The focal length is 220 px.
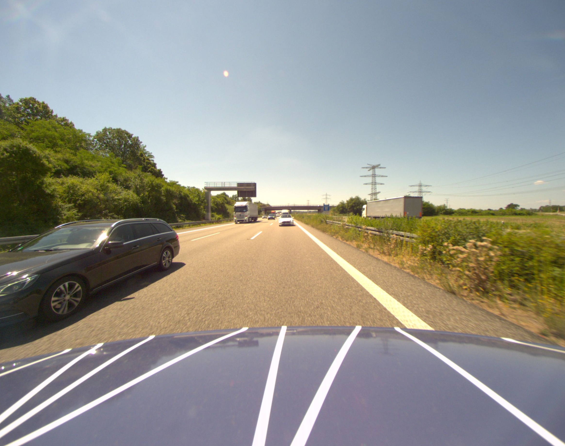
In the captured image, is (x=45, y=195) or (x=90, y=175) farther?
(x=90, y=175)

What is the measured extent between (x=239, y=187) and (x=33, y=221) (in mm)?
31164

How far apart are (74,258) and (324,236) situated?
13.1 metres

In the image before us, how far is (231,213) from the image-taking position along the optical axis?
70484 mm

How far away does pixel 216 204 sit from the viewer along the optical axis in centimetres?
5802

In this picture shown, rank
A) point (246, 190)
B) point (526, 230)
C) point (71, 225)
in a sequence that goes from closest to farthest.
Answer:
point (71, 225) → point (526, 230) → point (246, 190)

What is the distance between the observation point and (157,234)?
6174 millimetres

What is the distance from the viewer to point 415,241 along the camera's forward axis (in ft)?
21.9

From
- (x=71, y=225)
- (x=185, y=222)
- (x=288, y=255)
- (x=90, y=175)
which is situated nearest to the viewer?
(x=288, y=255)

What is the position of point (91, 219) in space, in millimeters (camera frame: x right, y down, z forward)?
(-16950, -282, 19691)

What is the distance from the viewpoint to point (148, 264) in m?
5.65

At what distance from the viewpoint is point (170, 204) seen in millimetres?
33230

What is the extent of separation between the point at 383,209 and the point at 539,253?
35283 mm

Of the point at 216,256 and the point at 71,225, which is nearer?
the point at 216,256

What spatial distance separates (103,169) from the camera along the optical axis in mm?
26854

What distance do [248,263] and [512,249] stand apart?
6.47 meters

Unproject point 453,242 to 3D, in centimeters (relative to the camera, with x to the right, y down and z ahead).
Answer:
(410, 47, 525)

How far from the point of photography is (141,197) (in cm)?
2676

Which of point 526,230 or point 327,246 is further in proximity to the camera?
point 526,230

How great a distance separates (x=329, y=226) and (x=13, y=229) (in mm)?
21306

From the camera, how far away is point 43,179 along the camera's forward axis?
51.4 feet

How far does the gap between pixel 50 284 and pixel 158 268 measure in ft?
8.56

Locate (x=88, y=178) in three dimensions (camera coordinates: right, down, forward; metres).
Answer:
(-23.21, -5.31, 26.31)
